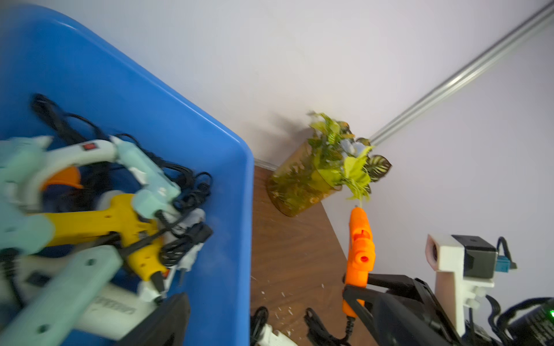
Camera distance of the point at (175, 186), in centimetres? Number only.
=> 28.6
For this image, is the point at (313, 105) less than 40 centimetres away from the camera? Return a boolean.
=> False
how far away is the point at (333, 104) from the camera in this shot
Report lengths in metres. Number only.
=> 0.524
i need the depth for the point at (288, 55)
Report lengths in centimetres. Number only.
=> 38.0
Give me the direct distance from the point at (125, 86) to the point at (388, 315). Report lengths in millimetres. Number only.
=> 391
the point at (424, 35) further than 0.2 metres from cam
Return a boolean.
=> True
